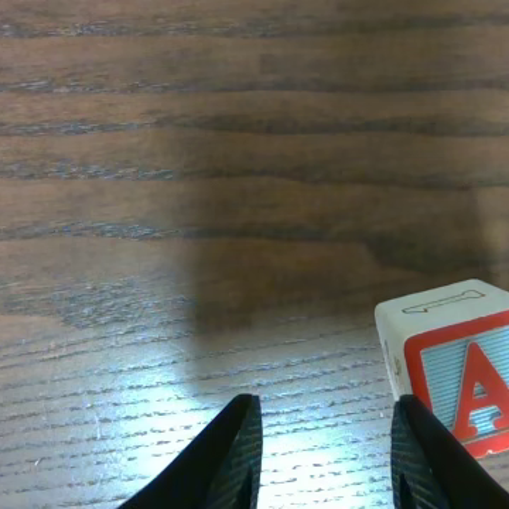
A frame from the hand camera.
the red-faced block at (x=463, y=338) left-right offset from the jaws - right by 2.9 centimetres
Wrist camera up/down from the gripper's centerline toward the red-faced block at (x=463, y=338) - up
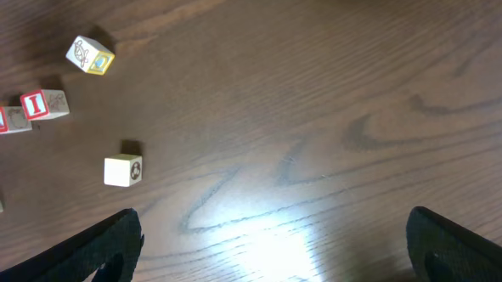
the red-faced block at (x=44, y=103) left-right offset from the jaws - left by 25.9 centimetres
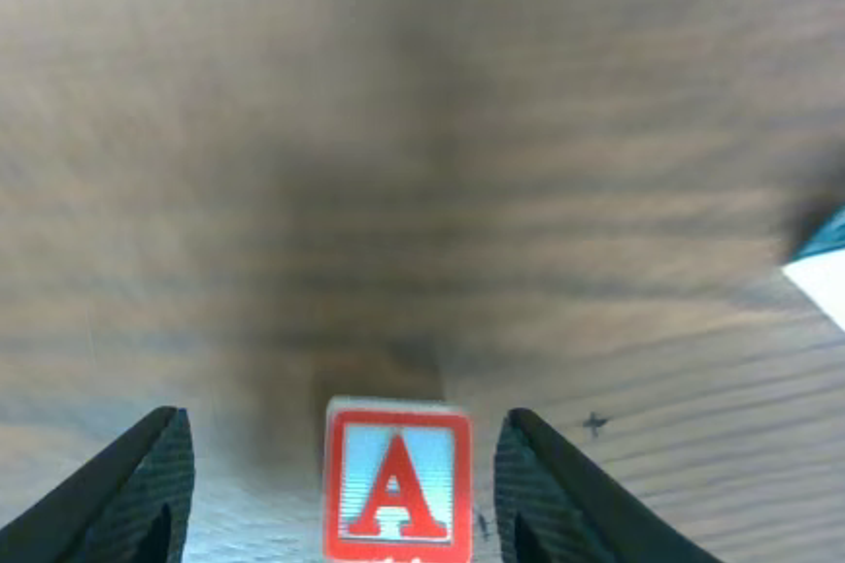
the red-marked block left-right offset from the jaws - right by 1.3 centimetres
